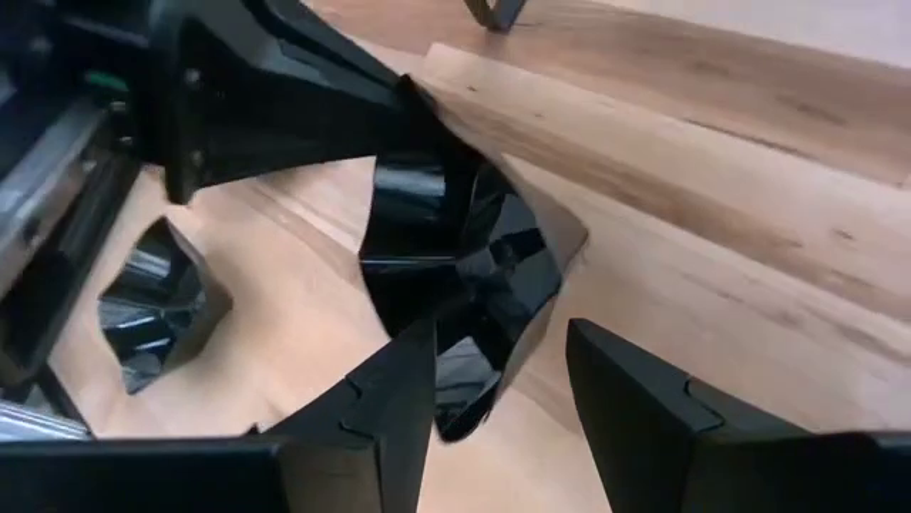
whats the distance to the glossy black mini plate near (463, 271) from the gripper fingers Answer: ~4.2 cm
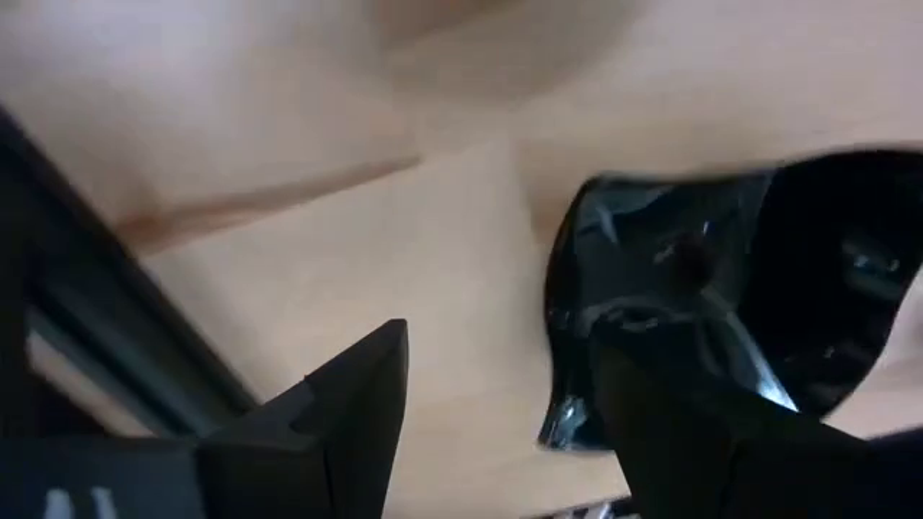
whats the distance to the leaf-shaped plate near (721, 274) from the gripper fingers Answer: ~6.1 cm
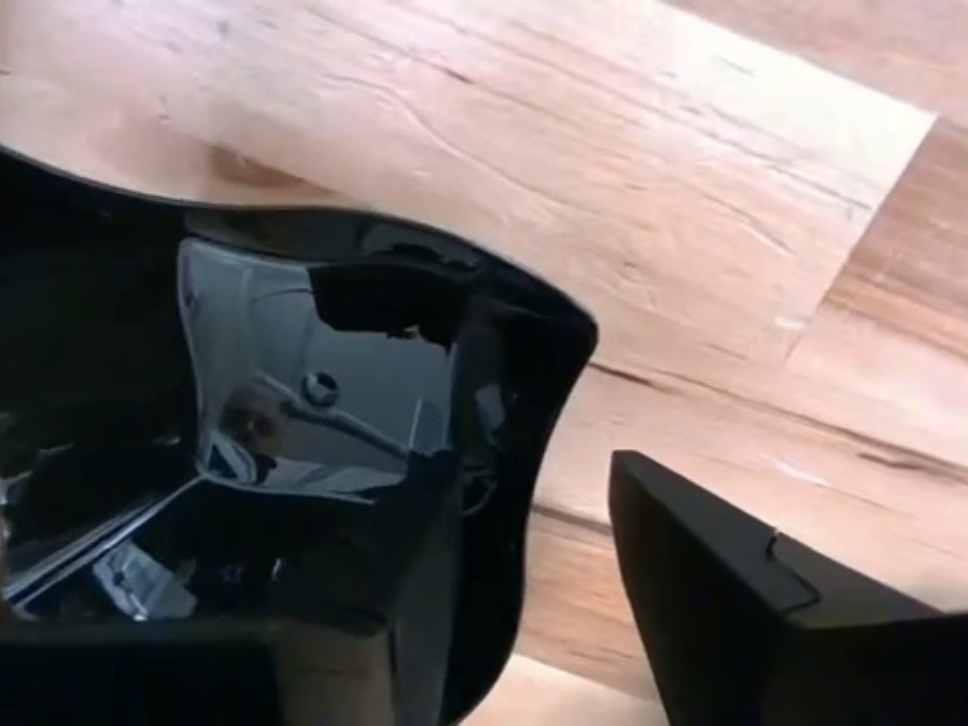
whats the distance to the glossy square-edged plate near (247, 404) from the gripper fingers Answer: ~5.2 cm
